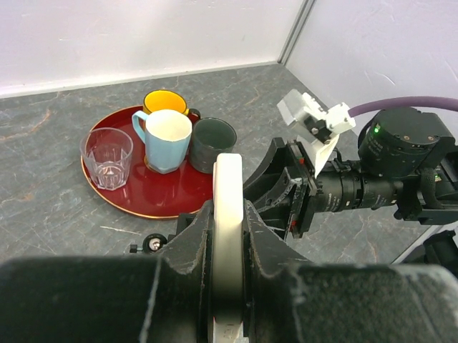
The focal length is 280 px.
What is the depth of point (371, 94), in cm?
82.8
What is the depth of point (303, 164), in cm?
27.8
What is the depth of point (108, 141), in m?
0.511
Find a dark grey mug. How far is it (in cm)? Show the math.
Location: (213, 137)
Edge pixels: (197, 169), (221, 120)
Apparent size = sqrt((221 - 197)^2 + (169 - 120)^2) = 55 px
Physical size ≈ 11.7 cm
Depth = focal length * physical size / apparent size = 280 * 11.7 / 55 = 59.6 cm
